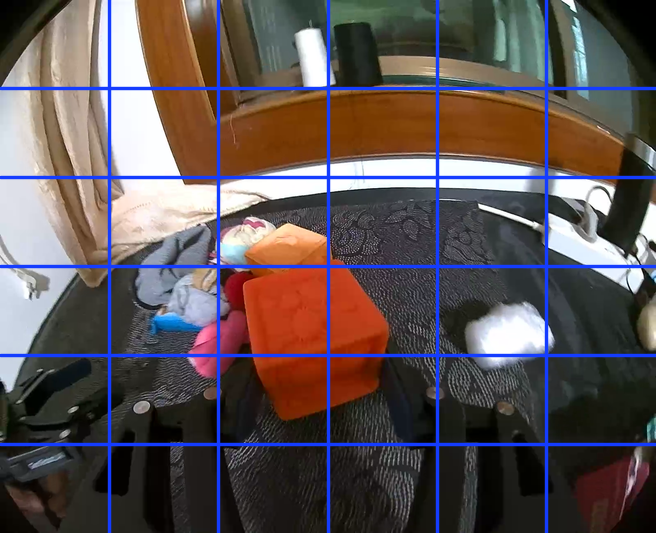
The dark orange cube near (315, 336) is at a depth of 3.6 in.
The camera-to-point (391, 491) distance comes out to 4.1 in.
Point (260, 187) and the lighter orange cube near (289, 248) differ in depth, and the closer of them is the lighter orange cube near (289, 248).
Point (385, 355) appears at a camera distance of 3.9 in.
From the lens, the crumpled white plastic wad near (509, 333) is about 5.1 in away.
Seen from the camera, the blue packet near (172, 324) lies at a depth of 8.5 in.
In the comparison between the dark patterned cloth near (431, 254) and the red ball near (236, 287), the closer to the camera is the red ball.
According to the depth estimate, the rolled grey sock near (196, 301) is 6.9 in from the camera.
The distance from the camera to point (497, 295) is 7.4 in.
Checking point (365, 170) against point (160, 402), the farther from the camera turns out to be point (365, 170).
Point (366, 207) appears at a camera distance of 12.6 in.
